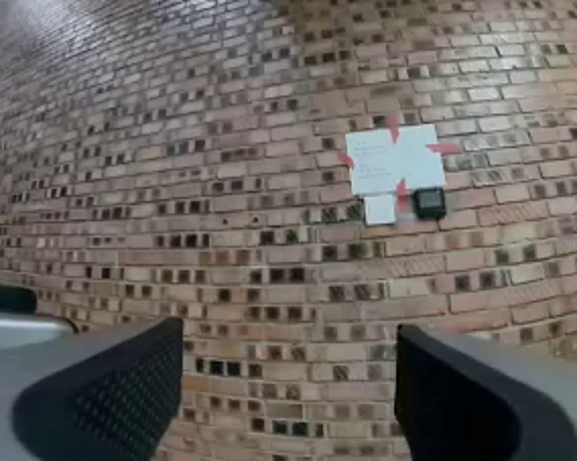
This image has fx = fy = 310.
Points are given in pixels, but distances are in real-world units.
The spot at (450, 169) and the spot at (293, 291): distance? 61.1 centimeters
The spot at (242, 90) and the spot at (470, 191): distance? 88.0 centimeters
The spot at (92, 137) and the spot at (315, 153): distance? 107.7 centimeters
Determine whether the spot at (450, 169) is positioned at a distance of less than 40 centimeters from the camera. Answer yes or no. no
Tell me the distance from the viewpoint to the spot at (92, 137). 125.7 centimeters
